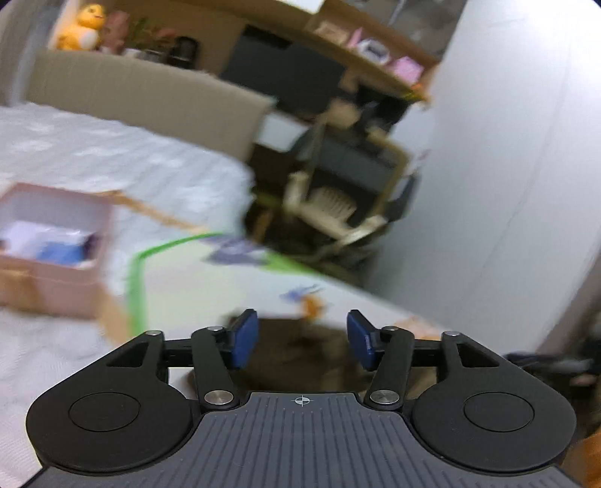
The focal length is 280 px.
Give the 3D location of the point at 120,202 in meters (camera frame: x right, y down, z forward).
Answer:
(-0.354, -0.086, 0.460)

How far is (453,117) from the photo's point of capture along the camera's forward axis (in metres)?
1.294

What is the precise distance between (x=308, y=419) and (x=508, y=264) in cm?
108.6

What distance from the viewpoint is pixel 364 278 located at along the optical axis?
1.721 metres

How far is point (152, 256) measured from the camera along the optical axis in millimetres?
369

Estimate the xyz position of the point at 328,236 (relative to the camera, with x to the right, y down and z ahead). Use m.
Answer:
(0.125, -0.045, 1.290)

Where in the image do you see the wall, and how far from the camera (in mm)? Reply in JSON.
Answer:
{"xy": [506, 169], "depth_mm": 908}

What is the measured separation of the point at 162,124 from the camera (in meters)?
1.121

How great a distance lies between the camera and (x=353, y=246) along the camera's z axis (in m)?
1.319

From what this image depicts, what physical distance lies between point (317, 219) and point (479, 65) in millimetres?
1352

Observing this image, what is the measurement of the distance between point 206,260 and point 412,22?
2.108 metres

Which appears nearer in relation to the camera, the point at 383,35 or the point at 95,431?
the point at 95,431

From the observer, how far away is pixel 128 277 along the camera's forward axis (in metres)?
0.312

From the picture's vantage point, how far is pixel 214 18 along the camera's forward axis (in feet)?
4.285

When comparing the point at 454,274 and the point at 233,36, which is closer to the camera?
the point at 454,274

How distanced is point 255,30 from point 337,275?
1619mm

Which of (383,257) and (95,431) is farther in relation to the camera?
(383,257)

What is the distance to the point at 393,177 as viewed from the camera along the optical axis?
1109 millimetres
